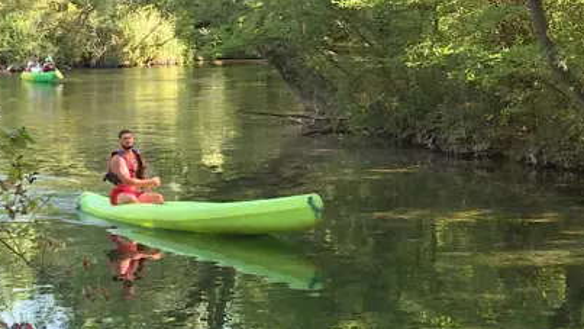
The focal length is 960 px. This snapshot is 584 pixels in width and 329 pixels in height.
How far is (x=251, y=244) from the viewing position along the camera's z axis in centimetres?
1031

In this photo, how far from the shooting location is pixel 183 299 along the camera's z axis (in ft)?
26.8

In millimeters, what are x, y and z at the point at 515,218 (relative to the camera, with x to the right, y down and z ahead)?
(2654, 638, 11636)

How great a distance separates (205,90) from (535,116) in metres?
18.4

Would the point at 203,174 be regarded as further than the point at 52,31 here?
No

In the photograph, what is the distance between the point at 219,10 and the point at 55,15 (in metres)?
24.5

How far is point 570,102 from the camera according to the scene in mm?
14340

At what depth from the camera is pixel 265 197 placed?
13184mm

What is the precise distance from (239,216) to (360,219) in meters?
2.07

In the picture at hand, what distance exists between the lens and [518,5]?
43.5 ft

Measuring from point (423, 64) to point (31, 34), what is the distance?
111 ft

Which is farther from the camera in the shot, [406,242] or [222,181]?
[222,181]

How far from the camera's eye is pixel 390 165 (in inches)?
639

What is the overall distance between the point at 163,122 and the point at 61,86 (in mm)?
14256

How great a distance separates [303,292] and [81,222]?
3.97 m

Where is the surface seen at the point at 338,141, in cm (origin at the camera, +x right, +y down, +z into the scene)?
(94, -47, 1972)

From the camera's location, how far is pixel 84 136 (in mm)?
20180

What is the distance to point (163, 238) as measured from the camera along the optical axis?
34.8 feet

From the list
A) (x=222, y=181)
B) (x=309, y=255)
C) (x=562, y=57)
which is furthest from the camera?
(x=222, y=181)

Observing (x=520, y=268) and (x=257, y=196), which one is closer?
(x=520, y=268)

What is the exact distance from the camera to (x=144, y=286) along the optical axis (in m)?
8.57

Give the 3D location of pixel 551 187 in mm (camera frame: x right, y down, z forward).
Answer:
(3646, 325, 13770)

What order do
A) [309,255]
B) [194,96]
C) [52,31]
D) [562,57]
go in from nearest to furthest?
1. [309,255]
2. [562,57]
3. [194,96]
4. [52,31]
